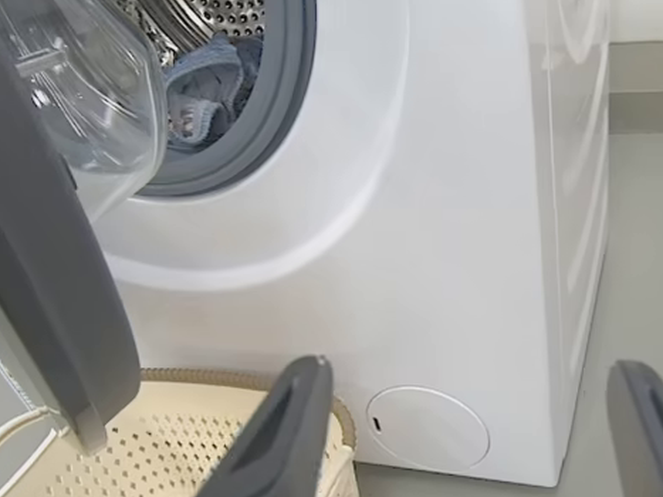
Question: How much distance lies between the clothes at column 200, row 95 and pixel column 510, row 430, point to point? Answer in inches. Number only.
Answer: 13.7

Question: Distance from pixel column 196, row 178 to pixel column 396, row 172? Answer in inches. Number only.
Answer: 6.4

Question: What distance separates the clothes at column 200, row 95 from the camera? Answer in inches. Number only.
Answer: 21.9

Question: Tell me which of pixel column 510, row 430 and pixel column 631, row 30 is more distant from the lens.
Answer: pixel column 631, row 30

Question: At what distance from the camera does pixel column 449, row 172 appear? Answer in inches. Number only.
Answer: 15.9

